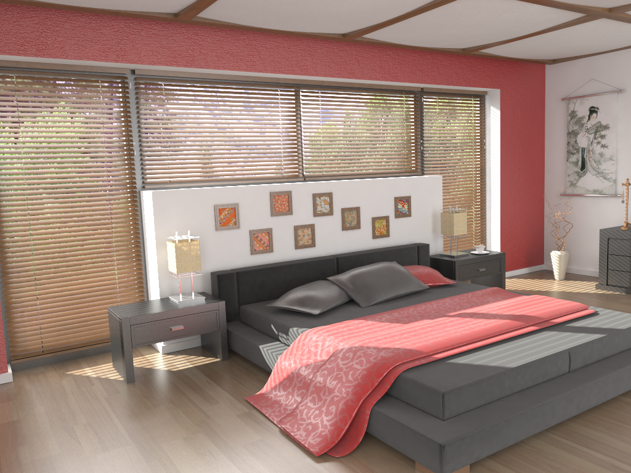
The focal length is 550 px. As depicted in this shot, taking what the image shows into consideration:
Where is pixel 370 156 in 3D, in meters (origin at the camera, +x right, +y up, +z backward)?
(0.54, 0.79, -5.37)

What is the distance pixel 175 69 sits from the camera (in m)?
4.12

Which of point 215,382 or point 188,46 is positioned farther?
point 188,46

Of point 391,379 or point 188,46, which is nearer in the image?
point 391,379

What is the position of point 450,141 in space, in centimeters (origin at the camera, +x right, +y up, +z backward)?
(145, 102, -588)

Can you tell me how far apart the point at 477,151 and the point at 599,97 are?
1355mm

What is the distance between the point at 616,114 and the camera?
5712mm

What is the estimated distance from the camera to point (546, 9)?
387 cm

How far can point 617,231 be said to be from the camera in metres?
5.27

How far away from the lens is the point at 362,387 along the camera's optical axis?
8.60ft

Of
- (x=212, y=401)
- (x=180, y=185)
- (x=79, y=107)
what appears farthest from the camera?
(x=180, y=185)

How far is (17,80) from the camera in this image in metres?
3.70

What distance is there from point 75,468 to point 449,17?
363cm

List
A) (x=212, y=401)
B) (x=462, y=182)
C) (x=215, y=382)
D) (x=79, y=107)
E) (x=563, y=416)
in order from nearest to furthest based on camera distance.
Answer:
1. (x=563, y=416)
2. (x=212, y=401)
3. (x=215, y=382)
4. (x=79, y=107)
5. (x=462, y=182)

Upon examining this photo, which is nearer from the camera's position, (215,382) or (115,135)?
(215,382)

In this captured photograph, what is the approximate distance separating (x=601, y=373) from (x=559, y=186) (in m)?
3.99

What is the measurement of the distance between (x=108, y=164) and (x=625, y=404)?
363 centimetres

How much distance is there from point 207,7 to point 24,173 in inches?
65.5

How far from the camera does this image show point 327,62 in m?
4.74

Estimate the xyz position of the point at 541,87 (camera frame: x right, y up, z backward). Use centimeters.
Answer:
(262, 174, -635)

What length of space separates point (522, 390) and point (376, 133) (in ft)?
10.8

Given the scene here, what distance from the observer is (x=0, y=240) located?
3676 mm

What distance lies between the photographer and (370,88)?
5276 mm
